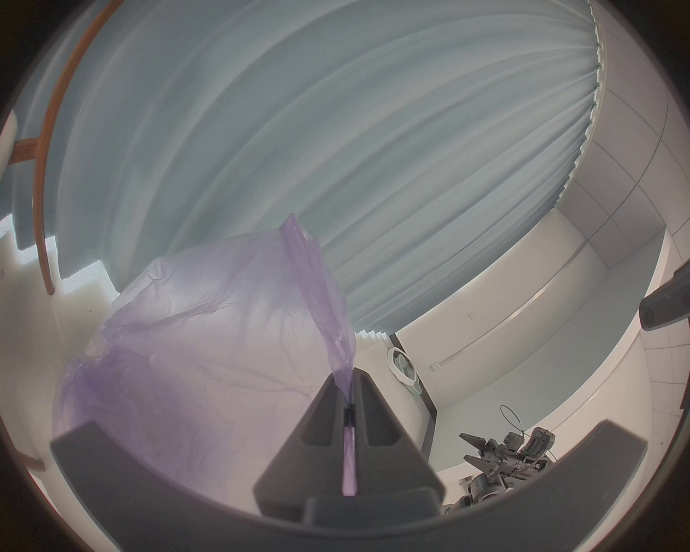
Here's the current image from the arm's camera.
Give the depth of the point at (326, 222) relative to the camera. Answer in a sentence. The depth of the point at (326, 222) is 0.499m.
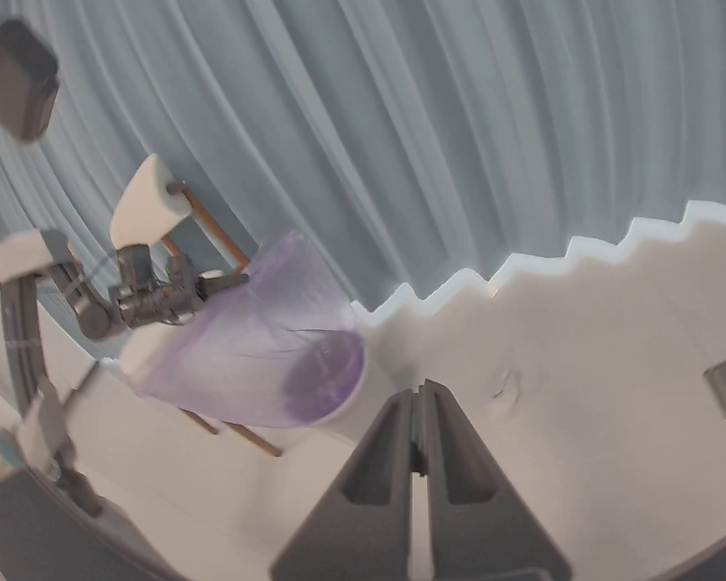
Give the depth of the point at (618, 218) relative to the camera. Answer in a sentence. The depth of the point at (618, 218) is 0.578m.
